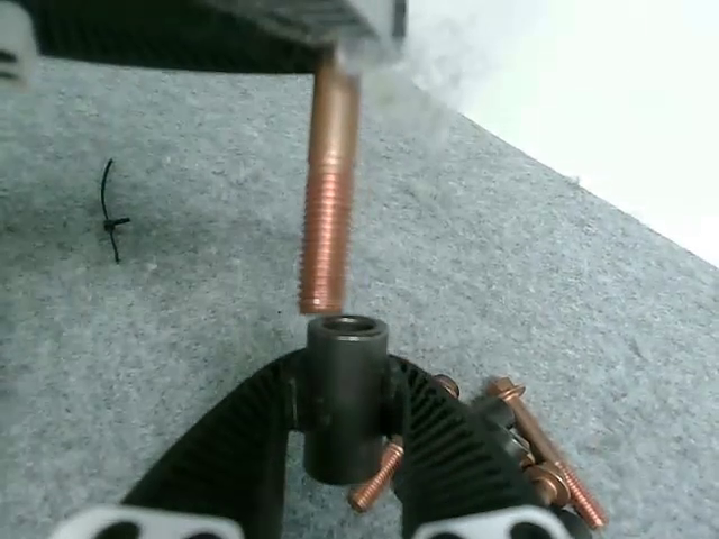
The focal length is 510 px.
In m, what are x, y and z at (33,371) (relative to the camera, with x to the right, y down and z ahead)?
(-0.145, 0.043, 0.215)

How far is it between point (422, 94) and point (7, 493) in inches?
20.61

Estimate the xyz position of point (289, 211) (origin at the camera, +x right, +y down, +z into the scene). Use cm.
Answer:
(-5.8, -4.0, 34.5)

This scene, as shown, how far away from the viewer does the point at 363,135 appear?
1.524 ft

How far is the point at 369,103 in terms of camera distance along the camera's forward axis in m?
0.53

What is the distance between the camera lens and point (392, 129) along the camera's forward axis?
491 mm

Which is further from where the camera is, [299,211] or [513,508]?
[299,211]

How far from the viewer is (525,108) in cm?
50.6

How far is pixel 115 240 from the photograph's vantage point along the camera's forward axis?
28.5cm

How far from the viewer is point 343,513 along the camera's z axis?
0.650ft

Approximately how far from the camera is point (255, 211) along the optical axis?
336 millimetres

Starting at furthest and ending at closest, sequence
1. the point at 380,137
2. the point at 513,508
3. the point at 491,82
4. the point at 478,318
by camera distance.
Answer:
the point at 491,82
the point at 380,137
the point at 478,318
the point at 513,508

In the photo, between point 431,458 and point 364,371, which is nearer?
point 431,458

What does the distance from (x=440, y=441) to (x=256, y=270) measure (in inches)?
8.49

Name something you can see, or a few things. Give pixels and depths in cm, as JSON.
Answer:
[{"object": "dark sleeve", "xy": [343, 411], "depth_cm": 11.2}]

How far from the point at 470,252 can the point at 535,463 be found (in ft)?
0.54

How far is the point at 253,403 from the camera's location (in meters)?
0.10

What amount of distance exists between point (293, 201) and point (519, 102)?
0.28m
